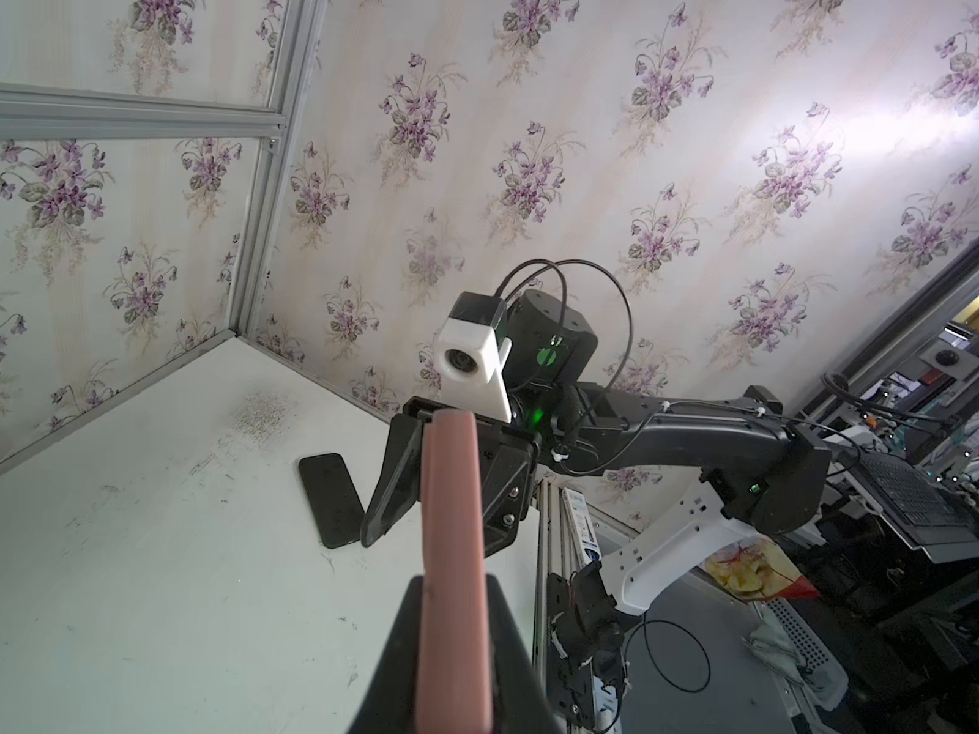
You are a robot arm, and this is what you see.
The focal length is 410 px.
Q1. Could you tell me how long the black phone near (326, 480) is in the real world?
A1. I make the black phone near (326, 480) about 14.7 cm.

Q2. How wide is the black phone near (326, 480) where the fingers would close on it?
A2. I'd say 7.1 cm.

